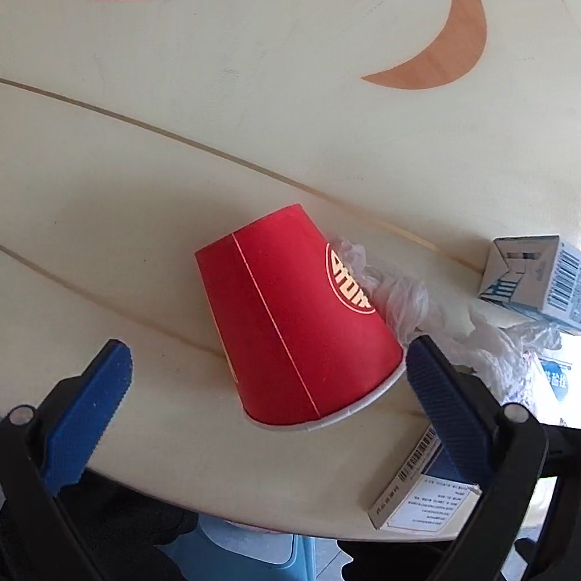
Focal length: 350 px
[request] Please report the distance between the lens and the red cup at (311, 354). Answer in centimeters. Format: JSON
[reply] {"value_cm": 13.1}
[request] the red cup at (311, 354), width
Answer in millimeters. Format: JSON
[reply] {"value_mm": 64}
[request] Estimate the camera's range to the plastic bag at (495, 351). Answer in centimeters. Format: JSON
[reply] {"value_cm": 13.2}
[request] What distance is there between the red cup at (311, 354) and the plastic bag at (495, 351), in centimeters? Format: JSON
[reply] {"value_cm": 8.7}
